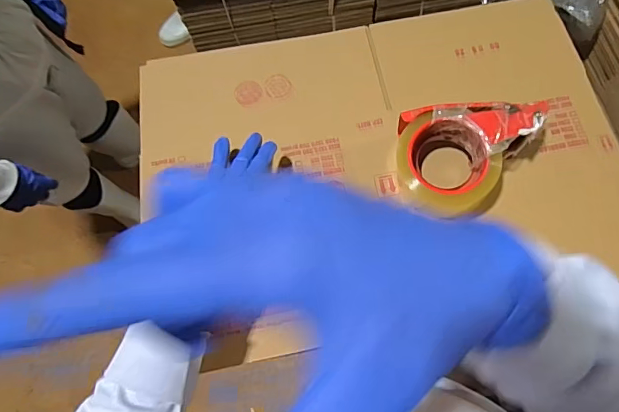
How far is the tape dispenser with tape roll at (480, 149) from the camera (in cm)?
46.8
